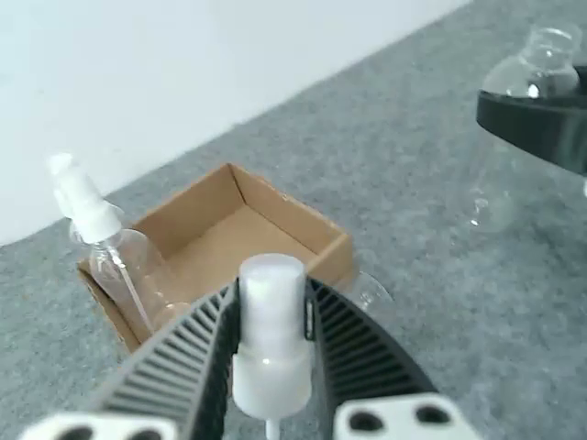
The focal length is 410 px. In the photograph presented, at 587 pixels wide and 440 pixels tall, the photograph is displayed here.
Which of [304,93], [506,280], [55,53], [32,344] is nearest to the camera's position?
[506,280]

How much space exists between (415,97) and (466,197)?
0.18 metres

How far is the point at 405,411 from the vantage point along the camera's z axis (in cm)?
7.3

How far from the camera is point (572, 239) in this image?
30.6 cm

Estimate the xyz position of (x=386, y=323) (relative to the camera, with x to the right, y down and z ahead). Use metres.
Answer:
(0.066, 0.072, 0.291)

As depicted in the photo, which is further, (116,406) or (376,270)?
(376,270)

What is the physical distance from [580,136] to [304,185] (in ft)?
0.90

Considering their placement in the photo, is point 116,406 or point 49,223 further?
point 49,223

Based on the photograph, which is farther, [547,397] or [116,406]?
[547,397]

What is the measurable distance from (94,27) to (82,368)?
308 millimetres

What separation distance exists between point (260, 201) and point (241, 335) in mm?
256

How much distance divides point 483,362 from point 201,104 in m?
0.40

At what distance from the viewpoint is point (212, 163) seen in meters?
0.48

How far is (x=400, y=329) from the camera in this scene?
28.5 cm

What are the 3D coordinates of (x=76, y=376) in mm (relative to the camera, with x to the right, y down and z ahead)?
(-163, 117, 313)

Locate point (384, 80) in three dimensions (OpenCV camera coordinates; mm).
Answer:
(117, -179, 526)

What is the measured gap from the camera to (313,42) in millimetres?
526

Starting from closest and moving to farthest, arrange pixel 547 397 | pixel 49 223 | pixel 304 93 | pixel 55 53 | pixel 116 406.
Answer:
pixel 116 406
pixel 547 397
pixel 55 53
pixel 49 223
pixel 304 93

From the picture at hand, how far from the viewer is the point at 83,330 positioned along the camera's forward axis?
1.128 ft

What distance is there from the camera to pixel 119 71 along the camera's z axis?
0.42 metres

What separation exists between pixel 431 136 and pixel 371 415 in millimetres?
397

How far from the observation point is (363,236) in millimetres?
351

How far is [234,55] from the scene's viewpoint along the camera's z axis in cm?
48.0
